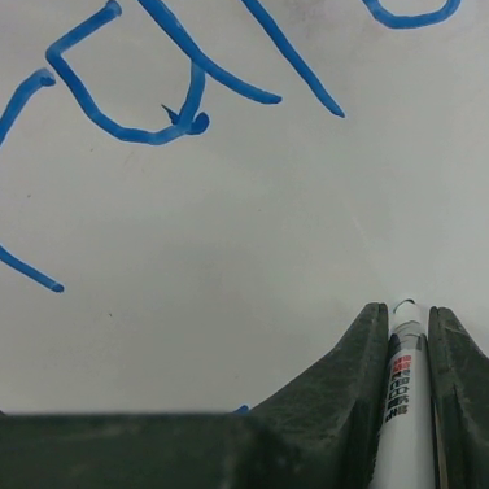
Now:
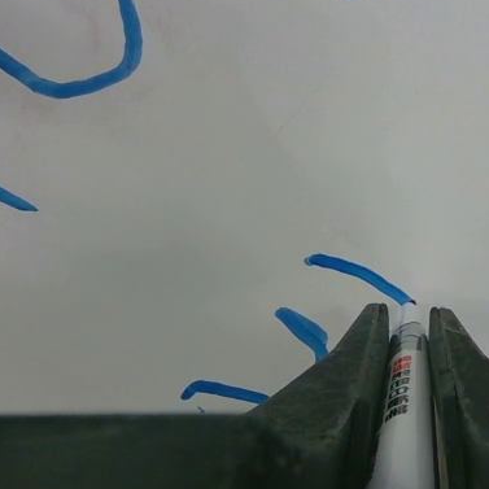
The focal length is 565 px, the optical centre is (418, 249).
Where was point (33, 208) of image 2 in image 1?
[341, 114]
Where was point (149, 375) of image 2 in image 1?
[376, 283]
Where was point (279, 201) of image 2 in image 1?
out of view
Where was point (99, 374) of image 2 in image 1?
[340, 271]
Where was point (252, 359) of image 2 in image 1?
[457, 292]
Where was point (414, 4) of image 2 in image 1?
out of view
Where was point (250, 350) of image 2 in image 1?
[459, 284]
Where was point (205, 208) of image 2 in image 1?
[464, 145]
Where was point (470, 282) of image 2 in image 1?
out of view
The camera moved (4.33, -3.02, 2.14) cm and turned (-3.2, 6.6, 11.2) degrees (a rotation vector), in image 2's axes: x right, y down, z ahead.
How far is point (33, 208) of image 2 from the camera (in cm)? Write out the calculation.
In image 1: (341, 114)
Lens distortion: too large to triangulate
Depth ~ 13.0 cm
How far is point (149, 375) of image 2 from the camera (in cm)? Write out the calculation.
In image 1: (376, 283)
Lens distortion: small
Without the rotation = (376, 283) rotated by (3.2, -6.6, -11.2) degrees = (315, 266)
Disparity in x = 315 - 149 = 166 px
Pixels from centre = 315 - 418 = -103 px
Depth = (focal length * move right - pixels from centre * move ahead) / disparity = (565 * 4.33 - (-103) * 2.14) / 166 = (2446.45 - (-220.42)) / 166 = 2666.87 / 166 = 16.1 cm
